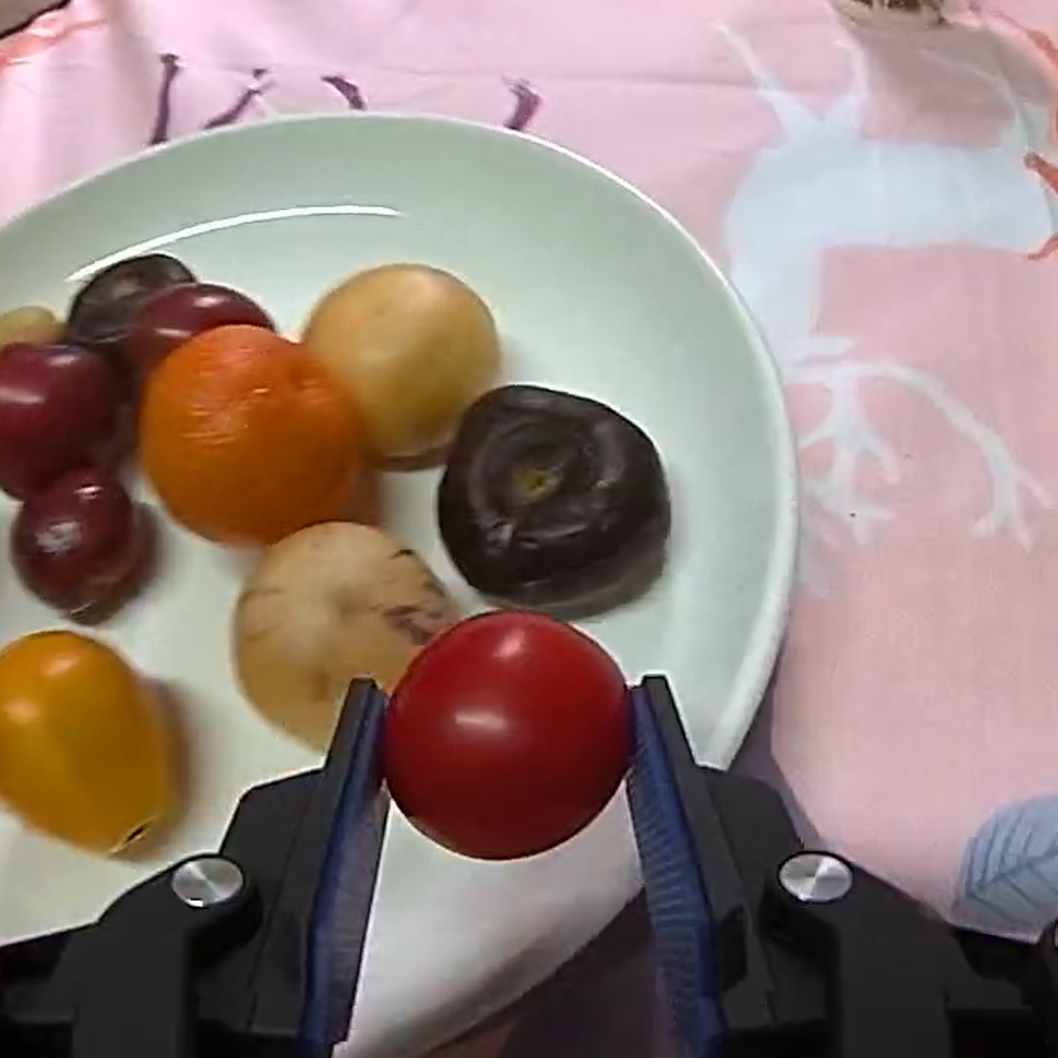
When passing the red tomato seen at (506, 722) over to the yellow fruit seen at (72, 742), does the object travel rightward in the photo? -> no
If you nudge a selection box from the red tomato seen at (506, 722) to the yellow fruit seen at (72, 742) on this image using arrow keys, do you press right or left? -> left
